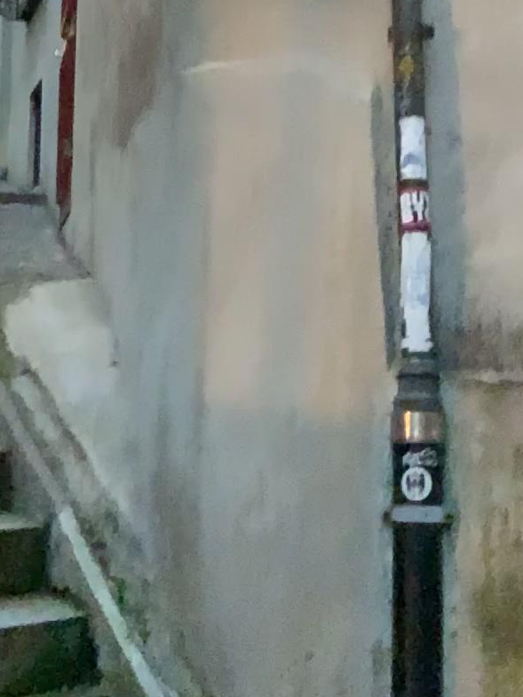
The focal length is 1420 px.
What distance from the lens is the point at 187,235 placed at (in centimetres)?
346

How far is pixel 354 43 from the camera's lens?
11.0 feet

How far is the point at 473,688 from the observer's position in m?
3.10

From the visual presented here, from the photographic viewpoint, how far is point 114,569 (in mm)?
3810

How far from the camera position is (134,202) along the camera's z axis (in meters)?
3.69

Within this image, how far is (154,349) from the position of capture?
11.8ft

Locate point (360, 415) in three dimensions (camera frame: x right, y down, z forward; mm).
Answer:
(224, 151, 3214)

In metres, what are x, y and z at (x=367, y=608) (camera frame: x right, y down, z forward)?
(0.23, 0.56, 3.14)

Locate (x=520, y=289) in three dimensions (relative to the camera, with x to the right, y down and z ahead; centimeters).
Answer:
(60, -13, 324)

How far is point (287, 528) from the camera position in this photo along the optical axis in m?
3.26

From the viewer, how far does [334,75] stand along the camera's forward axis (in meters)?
3.36

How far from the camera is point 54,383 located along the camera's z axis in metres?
4.43
